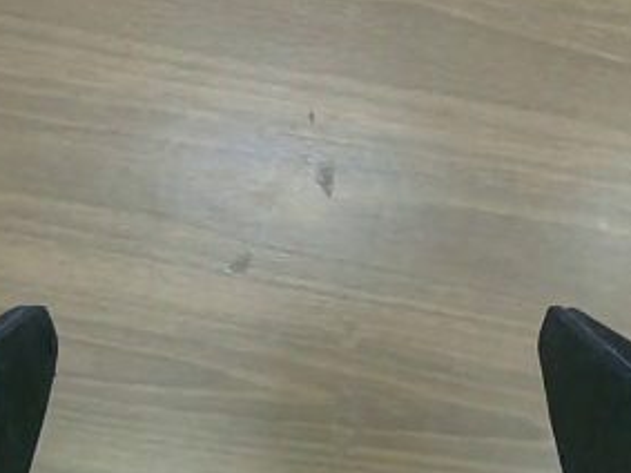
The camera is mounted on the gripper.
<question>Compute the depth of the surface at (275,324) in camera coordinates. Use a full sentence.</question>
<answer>From where the picture was taken, the surface at (275,324) is about 33.8 cm away.</answer>
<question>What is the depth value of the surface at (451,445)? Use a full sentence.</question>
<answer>The surface at (451,445) has a depth from the camera of 33.6 cm.</answer>
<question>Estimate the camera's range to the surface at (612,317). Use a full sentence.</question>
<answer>The surface at (612,317) sits 33.8 cm from the camera.</answer>
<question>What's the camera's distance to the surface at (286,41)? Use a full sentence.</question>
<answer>The distance between the lens and the surface at (286,41) is 34.1 cm.</answer>
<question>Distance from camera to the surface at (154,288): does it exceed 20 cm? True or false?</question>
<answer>True</answer>
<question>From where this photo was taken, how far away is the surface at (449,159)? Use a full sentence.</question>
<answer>From the look of it, the surface at (449,159) is 34.0 cm from the camera.</answer>
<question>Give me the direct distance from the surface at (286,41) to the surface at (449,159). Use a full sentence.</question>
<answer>In the real scene, the surface at (286,41) and the surface at (449,159) are separated by 7.9 cm, point to point.</answer>
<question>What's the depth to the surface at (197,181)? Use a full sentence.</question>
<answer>The surface at (197,181) has a depth from the camera of 34.0 cm.</answer>
